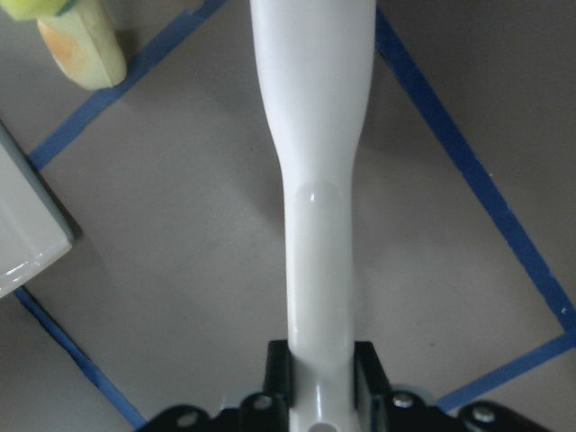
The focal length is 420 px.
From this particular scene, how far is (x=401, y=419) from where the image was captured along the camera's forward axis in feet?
0.343

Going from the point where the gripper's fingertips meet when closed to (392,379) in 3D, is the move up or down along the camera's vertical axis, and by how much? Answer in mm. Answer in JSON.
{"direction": "down", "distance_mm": 35}

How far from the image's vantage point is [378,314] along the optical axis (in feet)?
0.744

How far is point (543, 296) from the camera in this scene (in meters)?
0.210

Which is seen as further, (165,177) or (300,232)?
(165,177)

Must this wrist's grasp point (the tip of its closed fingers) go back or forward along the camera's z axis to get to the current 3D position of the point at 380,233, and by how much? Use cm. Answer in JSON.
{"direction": "forward", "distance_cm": 5.5}

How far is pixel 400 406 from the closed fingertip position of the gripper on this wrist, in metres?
0.053

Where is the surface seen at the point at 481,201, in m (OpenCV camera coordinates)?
(0.092, -0.006, 0.203)

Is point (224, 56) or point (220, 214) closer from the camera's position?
point (224, 56)

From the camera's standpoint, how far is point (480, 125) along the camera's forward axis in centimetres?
19.4

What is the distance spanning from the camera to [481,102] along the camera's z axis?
0.627 ft

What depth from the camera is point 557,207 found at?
19.9 centimetres

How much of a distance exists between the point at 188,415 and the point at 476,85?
0.176 m

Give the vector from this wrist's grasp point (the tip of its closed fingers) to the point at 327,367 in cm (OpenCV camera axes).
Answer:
(0.1, -0.8, -2.0)

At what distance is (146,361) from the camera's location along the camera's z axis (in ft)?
0.829

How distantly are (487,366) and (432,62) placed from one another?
163 mm

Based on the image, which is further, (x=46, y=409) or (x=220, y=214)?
(x=46, y=409)

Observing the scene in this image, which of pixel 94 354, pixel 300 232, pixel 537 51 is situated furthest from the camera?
pixel 94 354

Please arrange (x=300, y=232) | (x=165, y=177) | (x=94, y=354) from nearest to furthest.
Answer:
(x=300, y=232), (x=165, y=177), (x=94, y=354)

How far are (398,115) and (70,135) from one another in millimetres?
168

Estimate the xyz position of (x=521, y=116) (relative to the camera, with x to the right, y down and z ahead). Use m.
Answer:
(0.105, -0.044, 0.191)

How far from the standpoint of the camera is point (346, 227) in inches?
5.70

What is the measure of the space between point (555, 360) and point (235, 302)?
0.174 m

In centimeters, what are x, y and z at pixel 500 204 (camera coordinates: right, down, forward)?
(10.1, -0.4, 20.3)

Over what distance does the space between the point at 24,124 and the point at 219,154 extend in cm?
10.5

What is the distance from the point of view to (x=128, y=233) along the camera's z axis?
22.9cm

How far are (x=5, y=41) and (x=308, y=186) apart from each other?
0.591 feet
